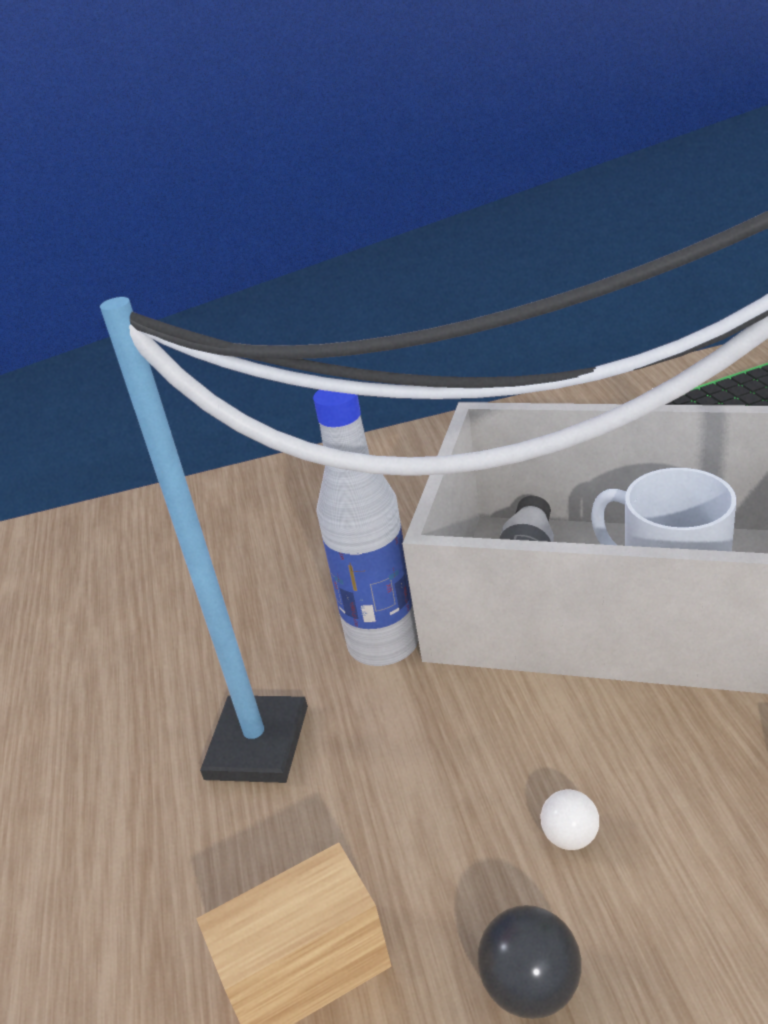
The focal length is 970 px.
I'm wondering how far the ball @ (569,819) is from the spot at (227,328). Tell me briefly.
About 2.882 metres apart.
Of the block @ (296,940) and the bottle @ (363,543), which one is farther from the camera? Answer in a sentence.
The farther one is the bottle.
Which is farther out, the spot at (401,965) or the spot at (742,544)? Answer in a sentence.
The farther one is the spot at (742,544).
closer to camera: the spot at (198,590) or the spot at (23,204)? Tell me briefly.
Going with the spot at (198,590).
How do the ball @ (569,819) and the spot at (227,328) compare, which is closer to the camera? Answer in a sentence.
I'd say the ball @ (569,819).
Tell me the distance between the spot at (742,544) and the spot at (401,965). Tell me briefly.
About 0.457 metres, straight-line.
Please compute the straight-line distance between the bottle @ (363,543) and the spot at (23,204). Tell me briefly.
Looks like 2.770 metres.
